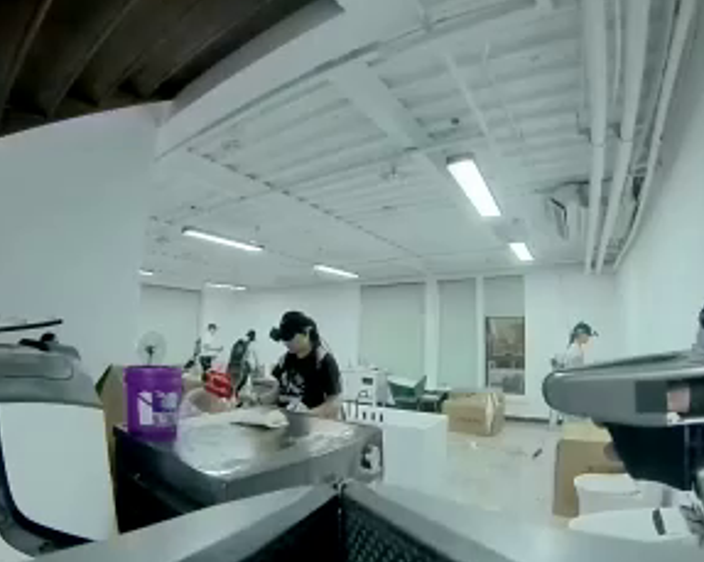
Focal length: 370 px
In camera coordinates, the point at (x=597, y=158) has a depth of 207.3 cm.
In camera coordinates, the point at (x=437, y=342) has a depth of 522.6 cm.
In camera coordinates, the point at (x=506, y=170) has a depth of 315.5 cm.
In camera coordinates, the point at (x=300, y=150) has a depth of 289.2 cm.
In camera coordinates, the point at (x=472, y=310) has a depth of 512.4 cm.
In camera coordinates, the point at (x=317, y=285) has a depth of 558.8 cm.
